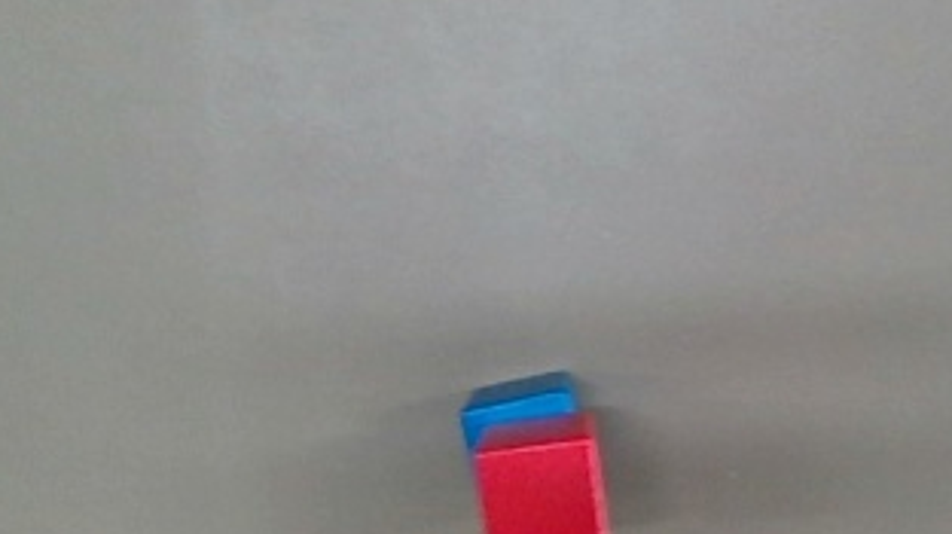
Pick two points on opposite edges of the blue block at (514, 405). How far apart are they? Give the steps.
Actual span ≈ 5.4 cm
Edges: (461, 426), (572, 384)
Span in pixels = √((572 - 461)² + (426 - 384)²) = 119 px
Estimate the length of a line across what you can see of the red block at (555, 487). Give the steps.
Actual span ≈ 5.1 cm
Edges: (479, 499), (603, 480)
Span in pixels = √((603 - 479)² + (499 - 480)²) = 125 px
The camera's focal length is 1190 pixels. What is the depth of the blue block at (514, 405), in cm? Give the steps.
Distance from the camera = focal length · actual span / span in pixels = 1190 · 5.4 / 119 = 54.0 cm
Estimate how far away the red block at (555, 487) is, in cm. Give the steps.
Distance from the camera = focal length · actual span / span in pixels = 1190 · 5.1 / 125 = 48.6 cm
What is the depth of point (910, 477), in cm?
57.5
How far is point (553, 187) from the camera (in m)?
0.570
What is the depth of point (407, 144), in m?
0.570
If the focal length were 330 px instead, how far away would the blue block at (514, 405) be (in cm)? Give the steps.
Distance from the camera = focal length · actual span / span in pixels = 330 · 5.4 / 119 = 15.0 cm
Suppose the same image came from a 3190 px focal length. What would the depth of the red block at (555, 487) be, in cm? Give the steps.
Distance from the camera = focal length · actual span / span in pixels = 3190 · 5.1 / 125 = 130.2 cm
